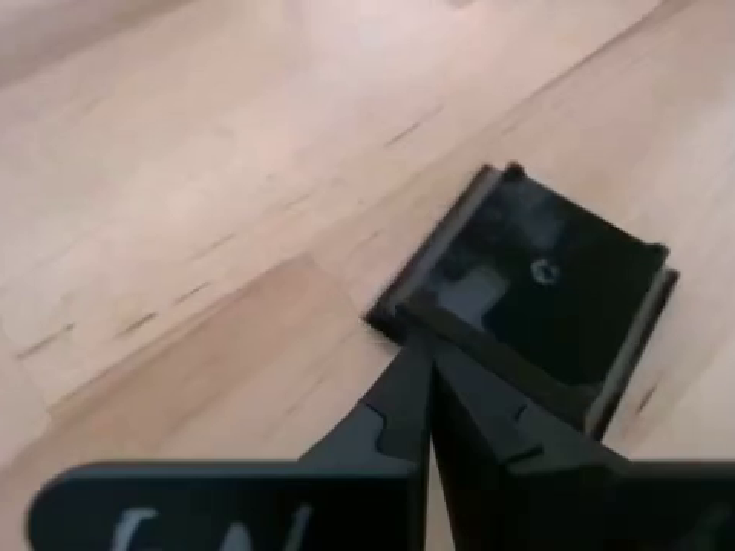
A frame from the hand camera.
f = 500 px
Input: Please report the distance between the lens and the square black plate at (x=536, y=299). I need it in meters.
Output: 0.120 meters
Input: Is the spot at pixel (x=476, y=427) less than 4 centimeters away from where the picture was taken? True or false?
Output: False
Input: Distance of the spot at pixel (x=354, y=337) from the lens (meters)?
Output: 0.127 meters
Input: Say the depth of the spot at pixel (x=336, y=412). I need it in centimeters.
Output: 11.8 centimeters
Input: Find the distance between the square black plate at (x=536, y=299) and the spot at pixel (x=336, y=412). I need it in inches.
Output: 2.2 inches
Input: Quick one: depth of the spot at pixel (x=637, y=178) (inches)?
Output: 5.9 inches
